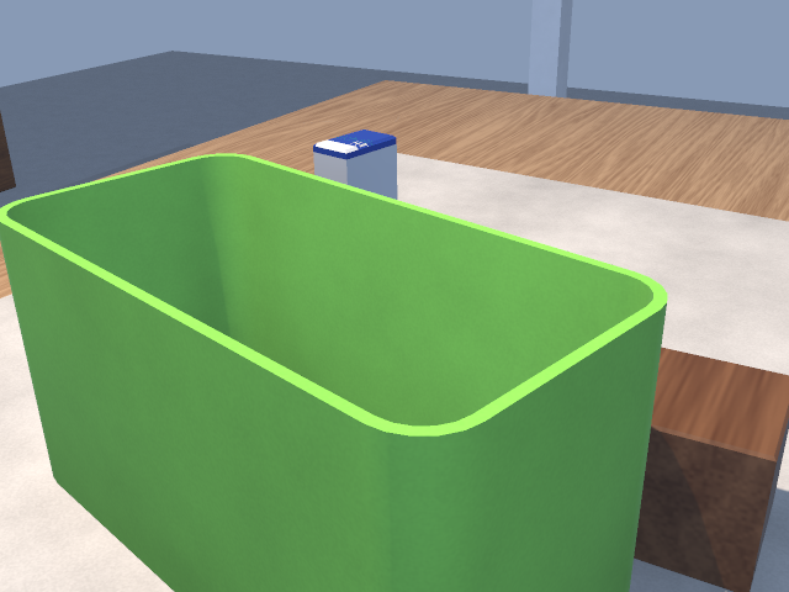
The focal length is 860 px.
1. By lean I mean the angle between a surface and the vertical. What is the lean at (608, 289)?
Around 0°
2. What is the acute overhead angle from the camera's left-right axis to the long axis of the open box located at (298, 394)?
Around 45°
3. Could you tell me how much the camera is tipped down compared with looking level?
Around 25°
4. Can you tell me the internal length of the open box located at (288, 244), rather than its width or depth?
Around 140 millimetres
